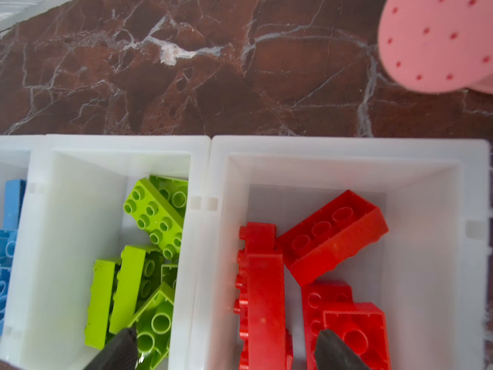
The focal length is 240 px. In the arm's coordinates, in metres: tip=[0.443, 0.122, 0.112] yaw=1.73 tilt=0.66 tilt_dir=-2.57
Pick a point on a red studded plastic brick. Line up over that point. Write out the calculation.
Red studded plastic brick: pixel (265, 363)
Going straight down, the gripper lands at: (242, 309)
Gap right in the image ≈ 0.012 m
Gap up in the image ≈ -0.023 m
Image right, in the arm's axes = (cos(yaw), sin(yaw)) = (cos(1.73), sin(1.73)) = (-0.159, 0.987)
Image up, in the arm's axes = (-sin(yaw), cos(yaw)) = (-0.987, -0.159)
Move = gap right × image right + gap up × image up = 0.012 × (-0.159, 0.987) + (-0.023) × (-0.987, -0.159) = (0.021, 0.016) m
Target = tip + move = (0.443, 0.122) + (0.021, 0.016) = (0.464, 0.138) m
Distance to move = √(0.021² + 0.016²) = 0.026 m
Lined up already (within 0.02 m)? 0.026 ≥ 0.02, so no
